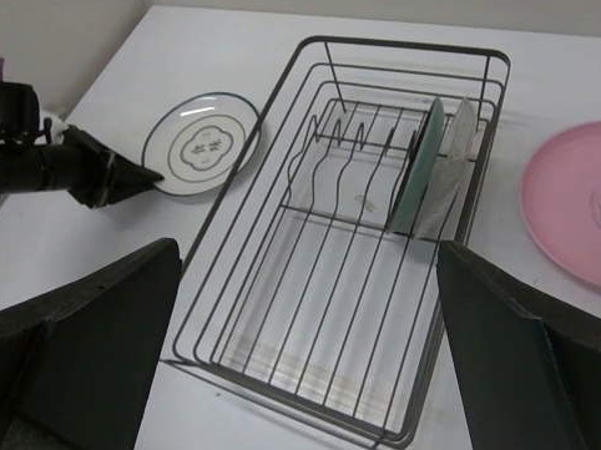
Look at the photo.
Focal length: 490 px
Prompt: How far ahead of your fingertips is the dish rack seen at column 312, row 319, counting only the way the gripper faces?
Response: About 15.0 cm.

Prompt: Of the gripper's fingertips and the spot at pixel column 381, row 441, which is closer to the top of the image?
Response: The gripper's fingertips.

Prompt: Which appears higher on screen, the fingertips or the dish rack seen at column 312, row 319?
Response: The fingertips.

